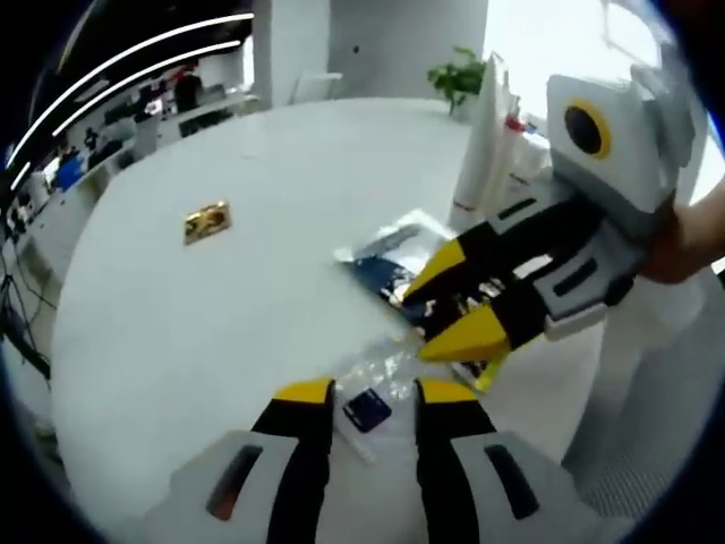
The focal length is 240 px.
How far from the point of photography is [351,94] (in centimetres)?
277.2

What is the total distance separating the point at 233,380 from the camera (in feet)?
0.425

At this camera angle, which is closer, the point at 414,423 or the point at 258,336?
the point at 414,423

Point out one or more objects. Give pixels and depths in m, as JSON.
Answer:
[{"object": "white table", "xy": [227, 317], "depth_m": 0.161}, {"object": "small dark blue sachet", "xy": [367, 408], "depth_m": 0.126}, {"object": "gold packet", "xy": [209, 221], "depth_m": 0.242}, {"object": "yellow-green packet", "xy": [489, 368], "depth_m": 0.143}]

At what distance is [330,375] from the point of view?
0.140 meters

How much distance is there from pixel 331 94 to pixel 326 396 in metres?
1.525

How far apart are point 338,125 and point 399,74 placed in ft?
8.498

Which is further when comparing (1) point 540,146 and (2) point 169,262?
(2) point 169,262

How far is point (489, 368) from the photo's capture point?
0.470ft

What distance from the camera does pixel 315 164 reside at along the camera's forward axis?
352mm

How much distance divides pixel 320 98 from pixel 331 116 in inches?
25.02

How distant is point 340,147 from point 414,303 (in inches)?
14.95

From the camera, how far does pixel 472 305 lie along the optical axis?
0.584 feet

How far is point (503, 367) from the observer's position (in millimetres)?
145

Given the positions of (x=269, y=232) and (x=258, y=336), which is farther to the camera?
(x=269, y=232)

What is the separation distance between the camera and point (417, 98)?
2.246 m

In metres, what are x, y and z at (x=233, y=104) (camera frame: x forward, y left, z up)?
(1.651, 1.300, 1.607)

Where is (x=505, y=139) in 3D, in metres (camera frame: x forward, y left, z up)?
(0.181, -0.134, 0.127)
